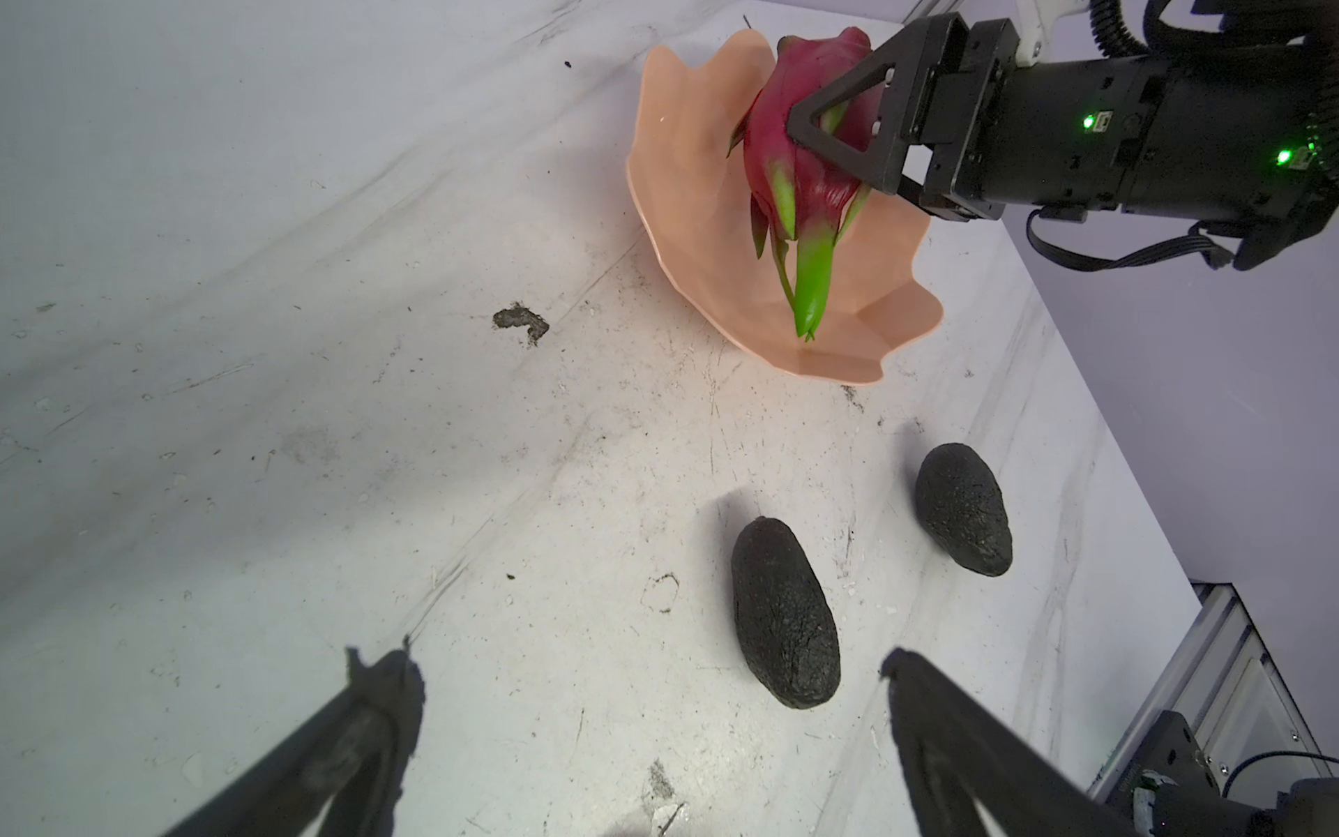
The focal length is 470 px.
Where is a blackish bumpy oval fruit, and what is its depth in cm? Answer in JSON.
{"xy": [783, 617], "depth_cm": 24.5}
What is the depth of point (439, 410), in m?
0.25
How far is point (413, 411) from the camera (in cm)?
24.4
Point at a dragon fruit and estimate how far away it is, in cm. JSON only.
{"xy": [802, 190], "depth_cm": 25.0}
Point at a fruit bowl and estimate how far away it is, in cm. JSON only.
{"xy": [690, 190], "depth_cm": 31.6}
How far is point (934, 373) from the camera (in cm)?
41.9
